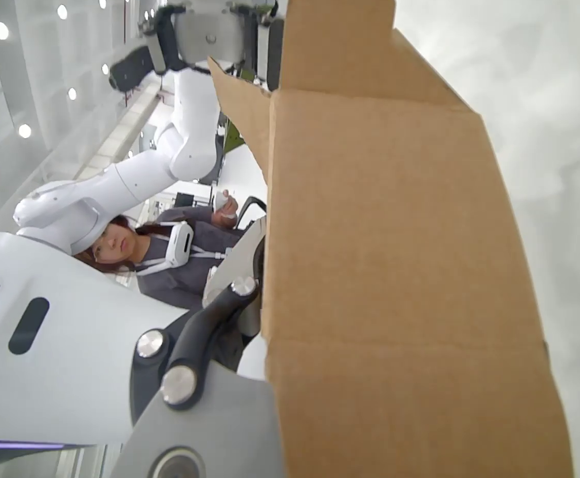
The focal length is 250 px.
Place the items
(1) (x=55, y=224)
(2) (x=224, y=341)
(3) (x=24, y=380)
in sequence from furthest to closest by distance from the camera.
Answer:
(1) (x=55, y=224)
(3) (x=24, y=380)
(2) (x=224, y=341)

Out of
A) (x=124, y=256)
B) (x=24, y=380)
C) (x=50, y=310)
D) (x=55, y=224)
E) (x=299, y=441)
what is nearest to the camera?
(x=299, y=441)

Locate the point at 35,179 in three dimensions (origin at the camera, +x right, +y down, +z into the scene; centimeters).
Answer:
(-472.0, -107.0, 399.6)

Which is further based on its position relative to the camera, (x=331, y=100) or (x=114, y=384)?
(x=114, y=384)

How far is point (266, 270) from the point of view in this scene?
61 millimetres

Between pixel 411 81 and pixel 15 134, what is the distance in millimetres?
5985

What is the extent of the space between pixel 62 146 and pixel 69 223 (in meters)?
6.313

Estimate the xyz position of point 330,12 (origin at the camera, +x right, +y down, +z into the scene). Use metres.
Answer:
(0.013, -0.074, 0.071)

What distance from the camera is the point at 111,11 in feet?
14.449

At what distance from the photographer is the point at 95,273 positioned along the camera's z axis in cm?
37.8

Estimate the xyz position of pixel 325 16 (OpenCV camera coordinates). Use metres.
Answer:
(0.012, -0.072, 0.071)

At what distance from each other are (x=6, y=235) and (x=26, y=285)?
122mm

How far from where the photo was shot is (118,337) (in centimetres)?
34.0

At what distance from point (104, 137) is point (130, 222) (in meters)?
6.405

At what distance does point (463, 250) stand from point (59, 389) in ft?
1.395

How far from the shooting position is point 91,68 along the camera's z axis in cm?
453.2

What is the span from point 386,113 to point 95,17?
722.8cm

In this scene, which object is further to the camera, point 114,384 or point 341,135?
point 114,384

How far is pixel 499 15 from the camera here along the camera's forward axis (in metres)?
0.214

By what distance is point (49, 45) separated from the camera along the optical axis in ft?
11.272

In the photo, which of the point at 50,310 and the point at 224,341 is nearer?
the point at 224,341

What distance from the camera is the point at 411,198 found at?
0.070 m

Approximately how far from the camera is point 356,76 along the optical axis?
78 mm
